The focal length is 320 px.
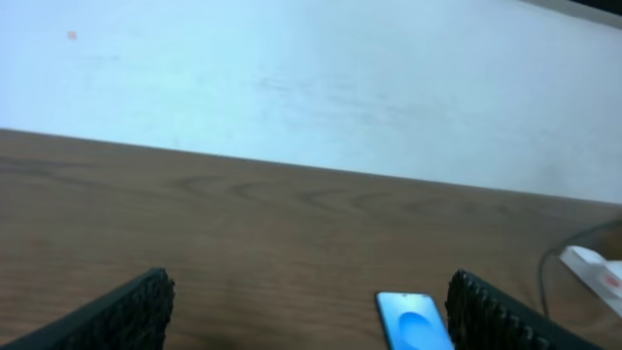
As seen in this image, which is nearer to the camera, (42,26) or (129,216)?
(129,216)

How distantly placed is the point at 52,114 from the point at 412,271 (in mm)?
603

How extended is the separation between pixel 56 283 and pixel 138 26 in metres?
0.35

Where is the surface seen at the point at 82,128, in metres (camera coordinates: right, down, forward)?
(-0.382, -0.077, 0.517)

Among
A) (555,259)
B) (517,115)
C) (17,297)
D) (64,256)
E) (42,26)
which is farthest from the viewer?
(517,115)

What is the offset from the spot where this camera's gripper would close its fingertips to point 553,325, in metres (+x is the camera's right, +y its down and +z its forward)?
(0.049, -0.004, -0.032)

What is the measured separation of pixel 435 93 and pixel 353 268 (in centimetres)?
36.0

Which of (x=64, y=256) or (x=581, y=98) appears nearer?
(x=64, y=256)

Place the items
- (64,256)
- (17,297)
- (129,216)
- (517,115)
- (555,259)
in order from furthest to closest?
(517,115)
(555,259)
(129,216)
(64,256)
(17,297)

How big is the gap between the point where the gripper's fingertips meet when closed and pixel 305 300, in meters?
0.29

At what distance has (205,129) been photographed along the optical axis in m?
0.55

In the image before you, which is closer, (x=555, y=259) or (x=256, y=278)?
(x=256, y=278)

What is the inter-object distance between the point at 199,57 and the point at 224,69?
40 millimetres

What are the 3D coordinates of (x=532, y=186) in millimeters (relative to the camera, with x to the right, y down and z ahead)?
(519, 26, 743)

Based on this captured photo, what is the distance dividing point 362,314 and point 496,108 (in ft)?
1.60

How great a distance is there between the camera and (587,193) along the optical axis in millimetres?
786

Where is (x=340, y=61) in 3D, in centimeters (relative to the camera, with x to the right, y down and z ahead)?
(4.5, -18.8, 52.1)

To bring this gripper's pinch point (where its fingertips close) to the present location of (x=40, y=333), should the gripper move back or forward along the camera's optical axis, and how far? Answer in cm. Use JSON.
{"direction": "back", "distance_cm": 3.7}

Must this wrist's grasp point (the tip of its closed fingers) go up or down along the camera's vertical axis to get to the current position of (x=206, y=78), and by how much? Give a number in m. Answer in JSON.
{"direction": "up", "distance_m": 0.188}

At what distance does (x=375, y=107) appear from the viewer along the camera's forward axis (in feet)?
1.88

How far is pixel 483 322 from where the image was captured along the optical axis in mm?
76

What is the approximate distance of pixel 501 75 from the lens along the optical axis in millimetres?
576

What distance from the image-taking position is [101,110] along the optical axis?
505 millimetres

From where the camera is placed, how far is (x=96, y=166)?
0.47 metres

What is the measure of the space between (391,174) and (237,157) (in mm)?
314

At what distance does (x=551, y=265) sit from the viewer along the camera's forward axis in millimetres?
528

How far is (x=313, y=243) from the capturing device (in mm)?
442
